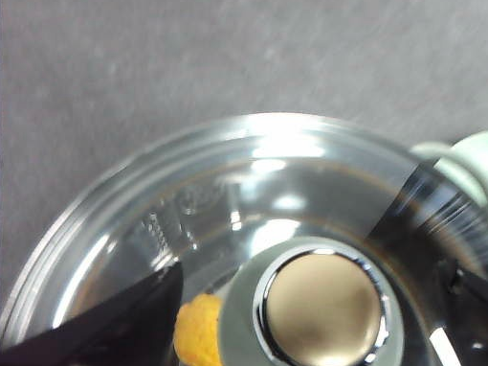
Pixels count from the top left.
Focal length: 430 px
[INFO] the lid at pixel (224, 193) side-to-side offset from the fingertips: Left: 2 inches
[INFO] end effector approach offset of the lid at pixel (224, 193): 5 inches
